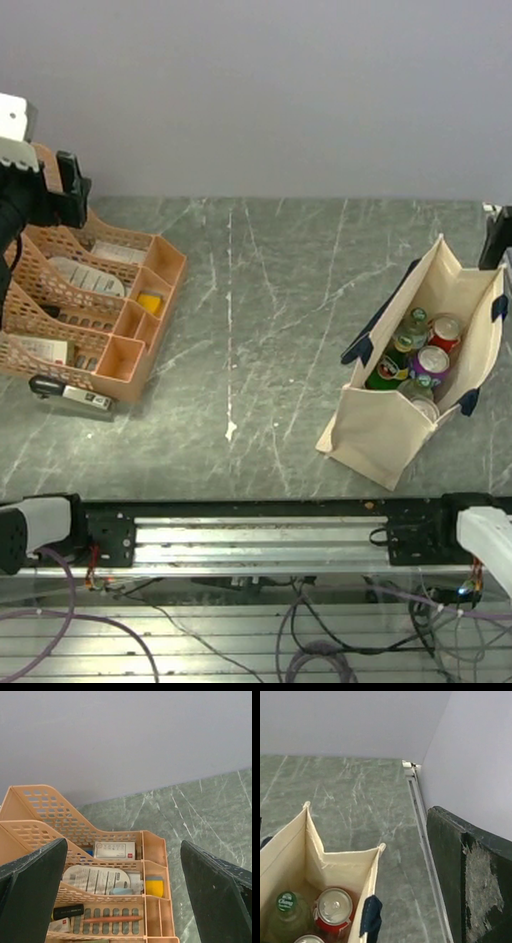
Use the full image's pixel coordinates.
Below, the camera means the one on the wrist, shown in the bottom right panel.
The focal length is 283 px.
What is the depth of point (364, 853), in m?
0.340
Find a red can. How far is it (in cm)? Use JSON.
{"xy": [334, 908], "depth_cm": 42.5}
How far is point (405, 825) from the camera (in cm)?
67.5
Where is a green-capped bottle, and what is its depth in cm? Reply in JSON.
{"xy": [286, 905], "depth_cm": 37.3}
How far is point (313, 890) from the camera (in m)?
0.496
